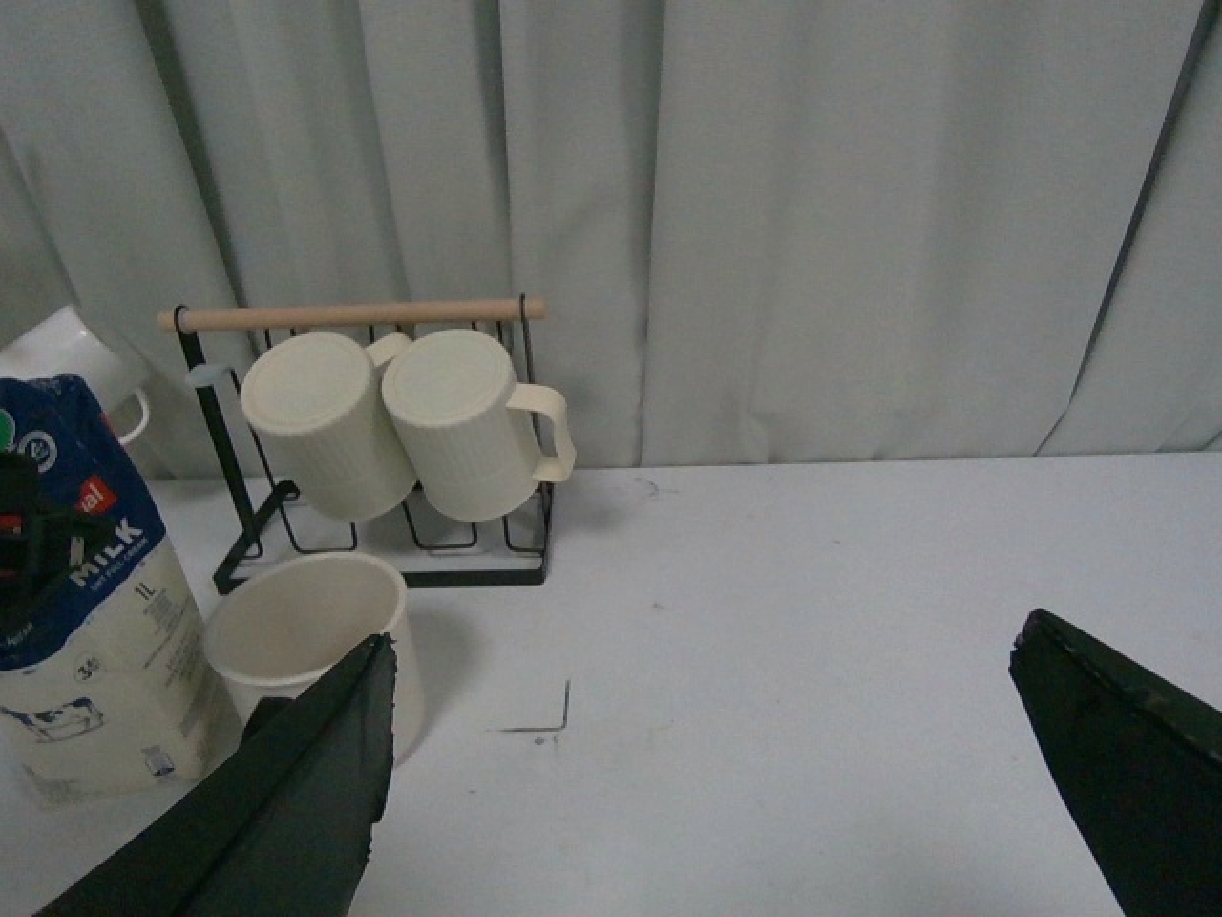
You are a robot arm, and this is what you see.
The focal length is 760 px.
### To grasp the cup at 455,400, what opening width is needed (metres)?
Roughly 0.086 m.

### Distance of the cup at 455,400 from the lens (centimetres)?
Roughly 41.4 cm.

